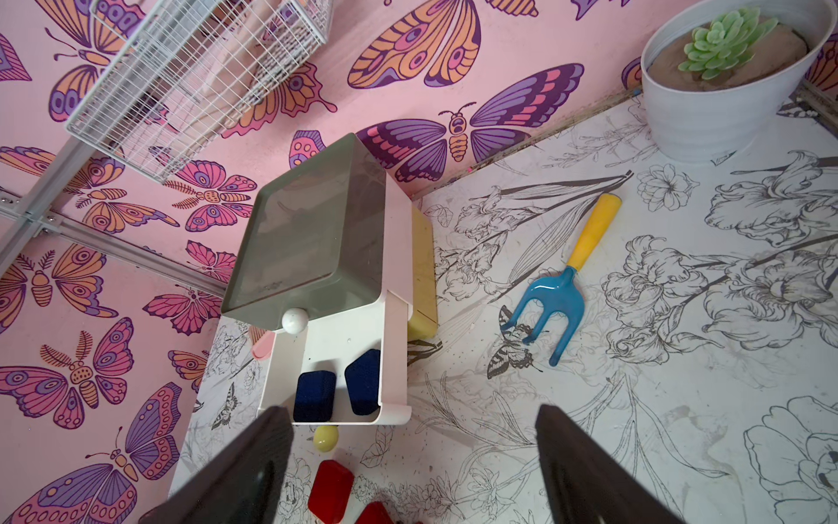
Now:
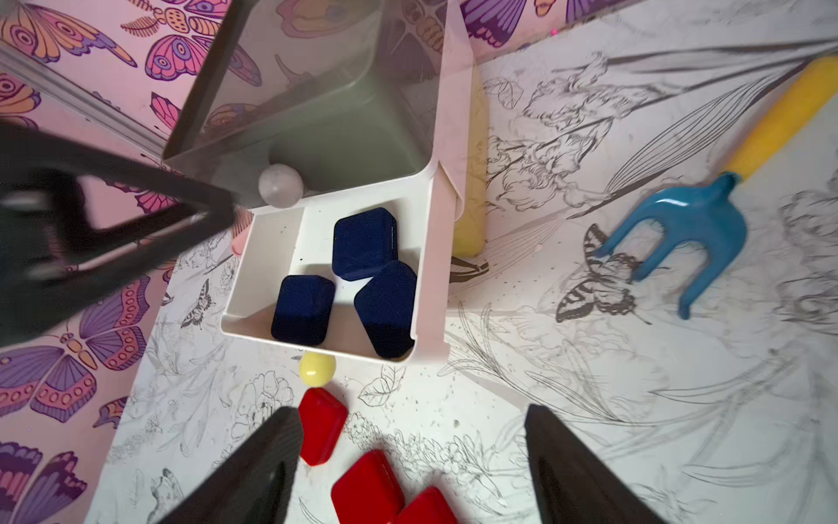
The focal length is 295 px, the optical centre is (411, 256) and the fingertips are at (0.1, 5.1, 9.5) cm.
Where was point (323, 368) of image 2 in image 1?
[329, 438]
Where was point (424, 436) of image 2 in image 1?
[410, 483]
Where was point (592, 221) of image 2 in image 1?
[502, 303]
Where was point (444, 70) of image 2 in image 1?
[387, 231]
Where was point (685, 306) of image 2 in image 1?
[557, 357]
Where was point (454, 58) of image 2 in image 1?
[394, 220]
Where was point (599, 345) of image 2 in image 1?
[515, 391]
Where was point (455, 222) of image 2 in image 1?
[407, 320]
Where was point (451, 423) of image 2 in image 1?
[427, 469]
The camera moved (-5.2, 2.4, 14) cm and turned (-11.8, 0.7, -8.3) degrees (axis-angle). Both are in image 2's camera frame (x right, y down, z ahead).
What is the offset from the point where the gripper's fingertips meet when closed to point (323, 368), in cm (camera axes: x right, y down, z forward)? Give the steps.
Match in image 1: (329, 438)
Lens distortion: small, but non-square pixels can throw off triangulation
Depth by eye: about 23.1 cm
Right of the camera: about -6.9 cm
Down from the camera: about 8.2 cm
Offset = (right, down, depth) - fingertips = (-6.9, 8.2, 23.1) - (0.1, 5.1, 9.5) = (-7.0, 3.1, 13.6) cm
Would the fingertips close on that exact spot? no
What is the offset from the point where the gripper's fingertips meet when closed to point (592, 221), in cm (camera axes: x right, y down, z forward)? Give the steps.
Match in image 1: (502, 303)
Lens distortion: small
Corrected for the turn = (502, 303) rotated by (11.8, -0.7, 8.3) degrees = (493, 254)
Shift in x = 493 - 592 = -99 px
Pixels from centre = 493 - 411 = 82 px
Depth = (focal length * move right - pixels from centre * move ahead) / shift = (295 * (-5.2) - 82 * 14) / (-99) = (-1534 - 1148) / (-99) = -2682 / (-99) = 27.1 cm
Right of the camera: about 16.6 cm
Down from the camera: about -3.0 cm
Offset = (right, down, depth) - fingertips = (16.6, -3.0, 27.1) - (0.1, 5.1, 9.5) = (16.5, -8.1, 17.6) cm
Would the fingertips close on that exact spot? no
